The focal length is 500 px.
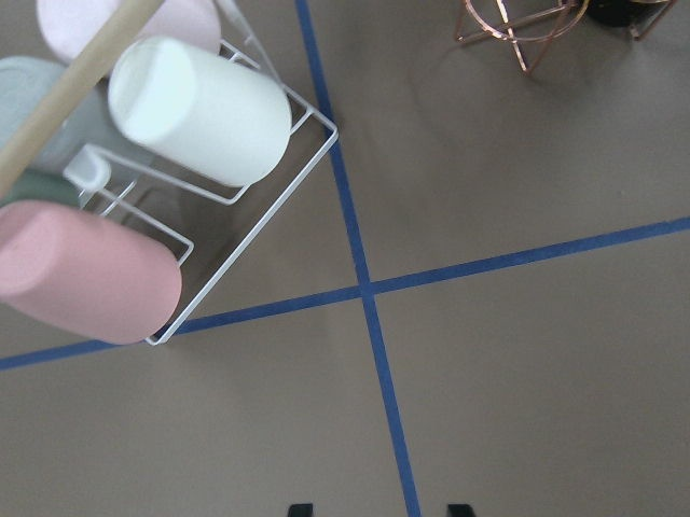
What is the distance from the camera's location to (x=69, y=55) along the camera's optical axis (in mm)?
295

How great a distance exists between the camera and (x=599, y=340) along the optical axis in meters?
0.38

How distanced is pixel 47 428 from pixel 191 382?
0.423ft

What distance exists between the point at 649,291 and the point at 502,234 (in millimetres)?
116

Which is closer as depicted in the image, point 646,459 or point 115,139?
point 115,139

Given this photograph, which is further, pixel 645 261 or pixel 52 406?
pixel 52 406

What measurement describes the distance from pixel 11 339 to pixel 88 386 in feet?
0.26

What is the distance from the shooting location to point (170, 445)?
15.90 inches

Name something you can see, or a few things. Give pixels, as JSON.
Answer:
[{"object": "cup rack", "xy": [163, 178]}]

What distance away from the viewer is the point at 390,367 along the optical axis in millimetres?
392

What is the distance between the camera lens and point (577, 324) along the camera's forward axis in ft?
1.25

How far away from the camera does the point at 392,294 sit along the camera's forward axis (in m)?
0.40

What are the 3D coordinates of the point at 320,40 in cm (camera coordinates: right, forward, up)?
(-2.0, 41.4, 18.3)

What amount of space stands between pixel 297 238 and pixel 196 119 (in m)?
0.16

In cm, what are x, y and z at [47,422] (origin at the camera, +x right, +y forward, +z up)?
(-24.7, 41.4, -13.4)

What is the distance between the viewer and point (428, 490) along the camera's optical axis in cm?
38.4

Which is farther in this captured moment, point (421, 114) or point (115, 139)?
point (421, 114)

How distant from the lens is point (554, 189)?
389 mm
